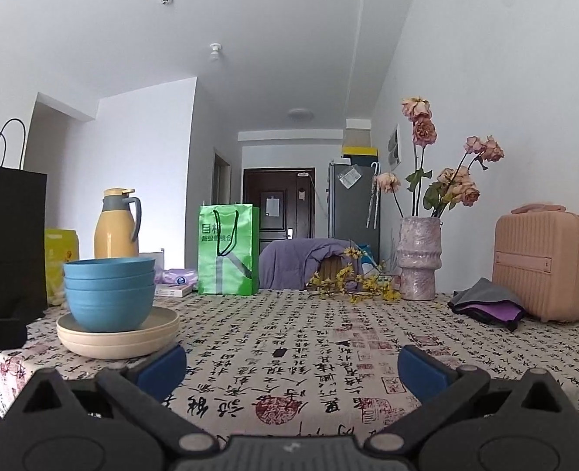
<question>For my depth test, please say which of point (140,352) and point (332,208) is the farther object.</question>
<answer>point (332,208)</answer>
<question>Tell me how far into the scene point (389,57) sits, measured from the camera. Give it in cm.</question>
<answer>253</answer>
<question>Compare the depth of point (331,47) and point (450,358); which is closer to the camera?</question>
<answer>point (450,358)</answer>
